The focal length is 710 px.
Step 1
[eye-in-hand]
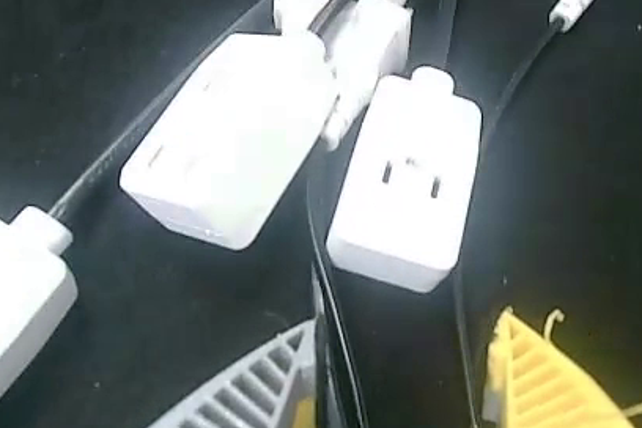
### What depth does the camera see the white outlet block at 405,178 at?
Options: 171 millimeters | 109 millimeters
171 millimeters

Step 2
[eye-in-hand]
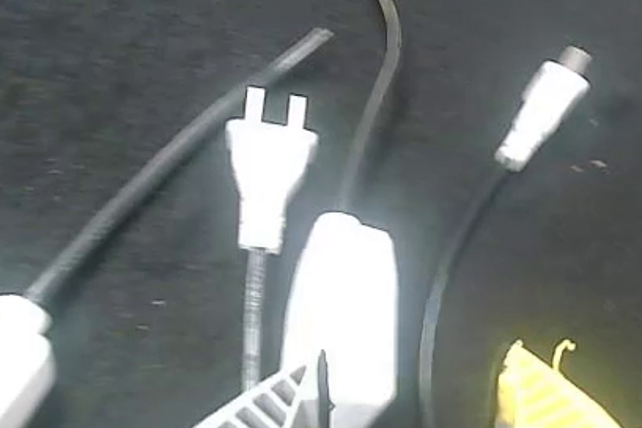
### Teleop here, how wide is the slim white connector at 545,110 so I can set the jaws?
17 millimeters

